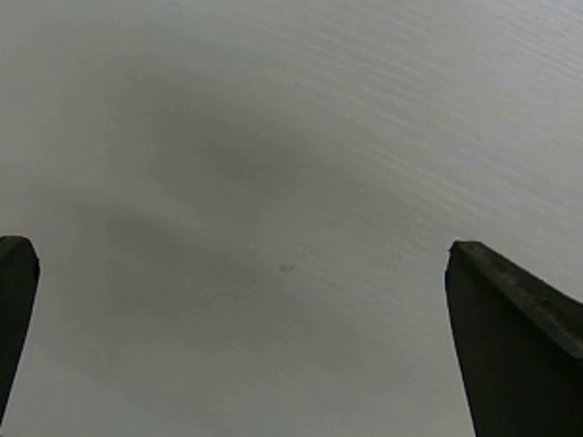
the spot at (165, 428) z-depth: 12.8 inches.
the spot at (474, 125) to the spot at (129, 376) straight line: 6.8 inches.
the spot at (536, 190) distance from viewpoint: 10.8 inches.
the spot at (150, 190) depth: 11.4 inches.
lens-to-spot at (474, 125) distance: 10.6 inches.
